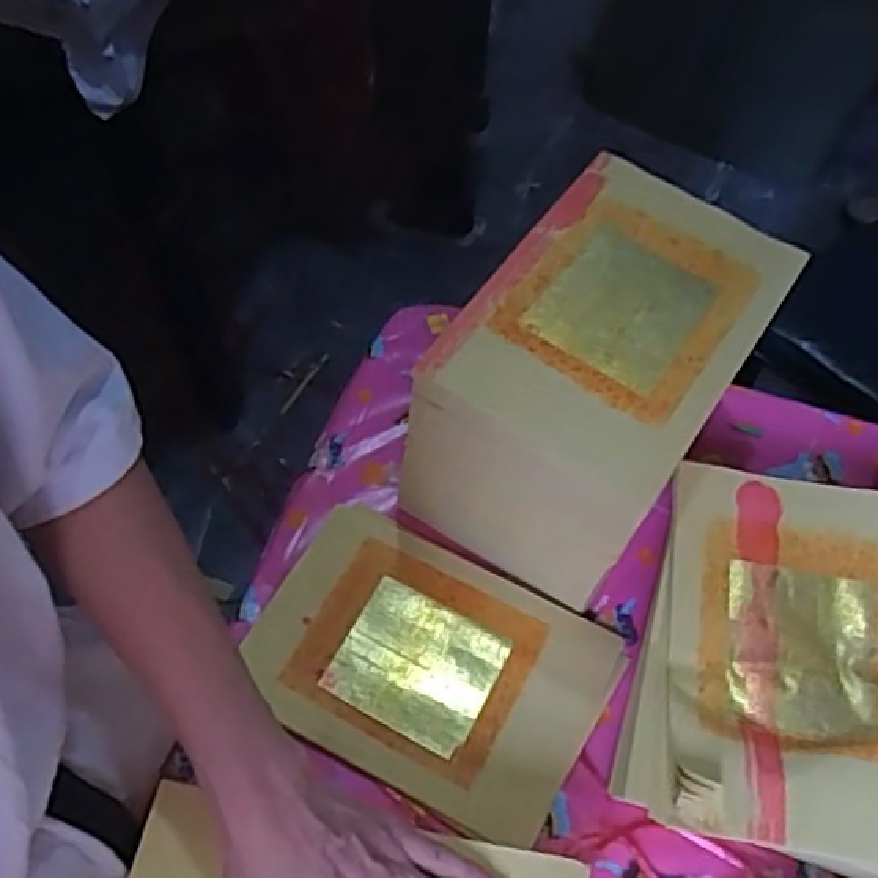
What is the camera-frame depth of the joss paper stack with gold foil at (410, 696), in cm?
63.1
